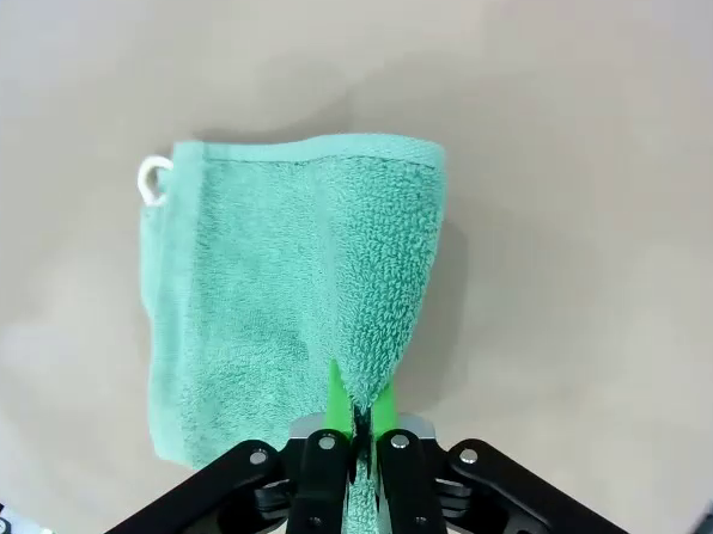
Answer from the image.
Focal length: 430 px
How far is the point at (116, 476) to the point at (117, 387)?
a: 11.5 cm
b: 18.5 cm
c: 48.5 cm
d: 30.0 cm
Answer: a
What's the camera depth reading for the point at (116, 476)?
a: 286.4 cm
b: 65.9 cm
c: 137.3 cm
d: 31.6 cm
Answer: d
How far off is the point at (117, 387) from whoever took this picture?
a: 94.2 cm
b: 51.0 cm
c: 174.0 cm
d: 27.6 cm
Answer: d
